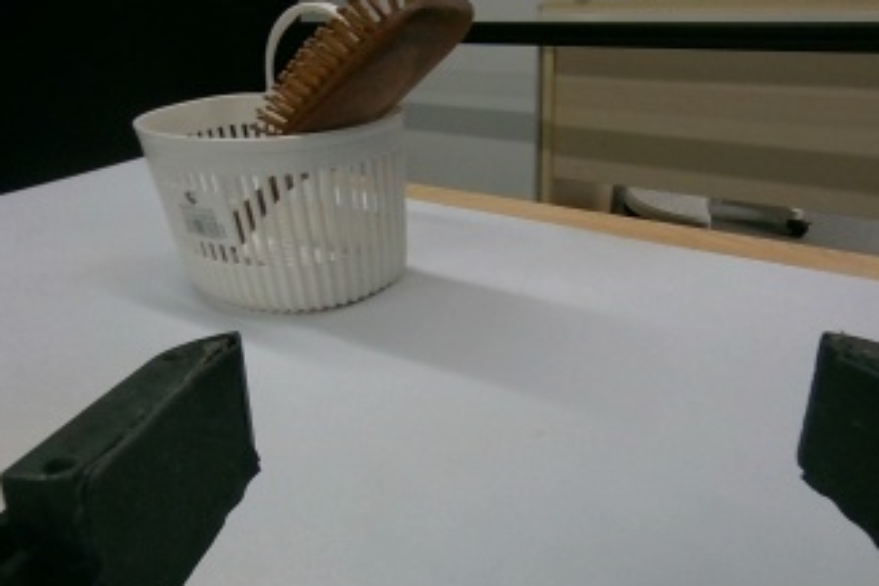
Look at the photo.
> Tell me if the basket is wider than 2 in. (Y/N)
Y
> Range to the basket in inches?
11.9
> I'd like the distance from the camera to the handle. Answer in inches.
14.8
